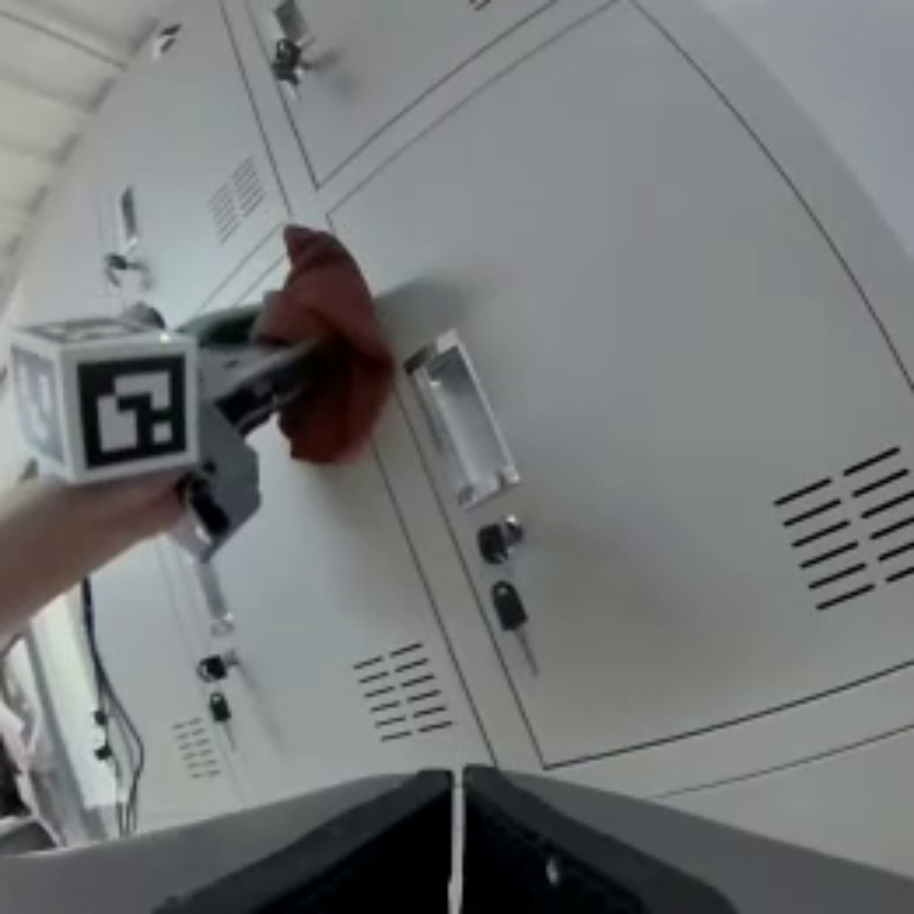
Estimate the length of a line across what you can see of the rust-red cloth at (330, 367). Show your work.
Actual size ≈ 15.1 cm
Edge pixels: (292, 224), (354, 454)
Size in the image = √((354 − 292)² + (454 − 224)²) = 238 px
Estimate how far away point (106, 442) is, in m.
0.22
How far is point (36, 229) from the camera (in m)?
1.56
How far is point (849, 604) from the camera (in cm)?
20.9
